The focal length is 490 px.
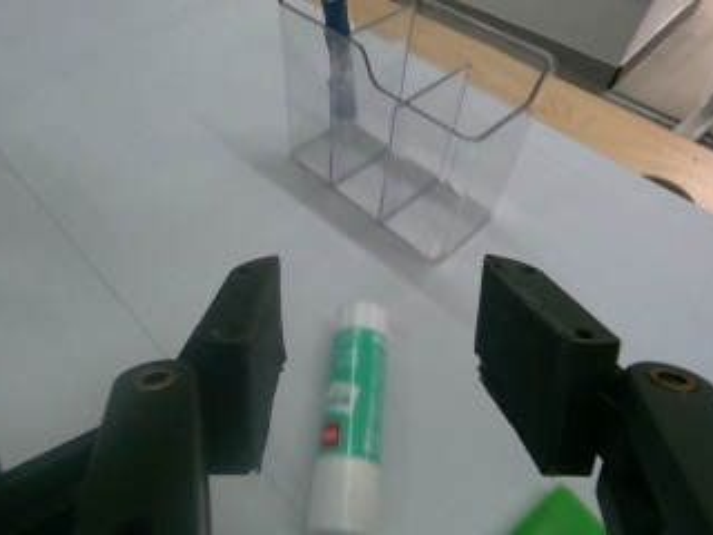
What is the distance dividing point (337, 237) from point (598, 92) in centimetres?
157.4

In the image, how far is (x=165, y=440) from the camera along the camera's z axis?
0.179 ft

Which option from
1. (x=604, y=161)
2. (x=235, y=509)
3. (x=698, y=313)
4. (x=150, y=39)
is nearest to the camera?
(x=235, y=509)

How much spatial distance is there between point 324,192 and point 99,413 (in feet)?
0.563

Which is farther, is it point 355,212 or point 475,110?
point 355,212

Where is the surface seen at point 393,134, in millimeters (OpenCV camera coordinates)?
(17, -63, 231)

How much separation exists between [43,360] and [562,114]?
400mm

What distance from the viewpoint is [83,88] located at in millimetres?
351

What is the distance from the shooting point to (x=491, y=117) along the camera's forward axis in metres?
0.250

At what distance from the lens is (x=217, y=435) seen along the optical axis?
0.073 metres

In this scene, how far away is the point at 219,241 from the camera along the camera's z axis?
271 mm

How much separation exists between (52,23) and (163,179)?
0.770 ft

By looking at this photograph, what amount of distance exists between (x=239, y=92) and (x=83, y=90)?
11.5cm

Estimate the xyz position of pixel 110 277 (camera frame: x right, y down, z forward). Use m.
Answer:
(-0.131, 0.005, 0.253)

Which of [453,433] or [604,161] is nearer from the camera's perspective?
[453,433]

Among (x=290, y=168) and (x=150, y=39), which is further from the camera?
(x=150, y=39)

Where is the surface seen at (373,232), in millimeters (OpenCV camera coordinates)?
(9, -20, 282)

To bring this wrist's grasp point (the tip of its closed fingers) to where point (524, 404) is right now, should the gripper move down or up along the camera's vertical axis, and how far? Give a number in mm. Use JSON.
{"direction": "down", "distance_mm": 17}

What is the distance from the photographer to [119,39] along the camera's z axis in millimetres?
395

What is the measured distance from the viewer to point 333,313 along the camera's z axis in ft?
0.813

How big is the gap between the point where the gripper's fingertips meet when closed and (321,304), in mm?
140

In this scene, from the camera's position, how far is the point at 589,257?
28.0cm

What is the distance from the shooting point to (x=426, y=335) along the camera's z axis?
0.798 feet

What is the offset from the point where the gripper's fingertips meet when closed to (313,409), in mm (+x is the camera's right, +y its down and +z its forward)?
(-24, 57, 104)

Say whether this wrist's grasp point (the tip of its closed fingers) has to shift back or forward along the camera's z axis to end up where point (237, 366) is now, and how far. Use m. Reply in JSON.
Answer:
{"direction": "back", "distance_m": 0.042}

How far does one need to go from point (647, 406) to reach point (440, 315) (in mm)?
189

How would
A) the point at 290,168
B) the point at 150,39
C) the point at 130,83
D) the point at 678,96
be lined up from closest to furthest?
the point at 290,168, the point at 130,83, the point at 150,39, the point at 678,96
